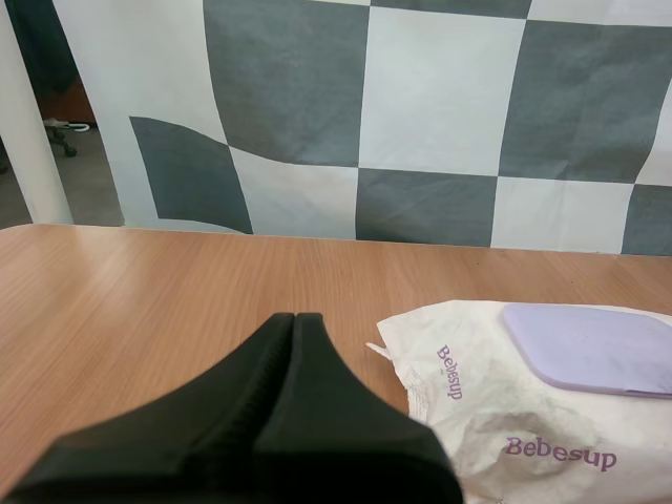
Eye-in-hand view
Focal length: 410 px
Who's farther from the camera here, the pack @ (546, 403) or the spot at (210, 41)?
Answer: the spot at (210, 41)
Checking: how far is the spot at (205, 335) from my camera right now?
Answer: 31.5 cm
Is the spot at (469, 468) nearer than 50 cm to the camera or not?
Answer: yes
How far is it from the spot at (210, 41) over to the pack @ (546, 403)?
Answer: 40.4 cm
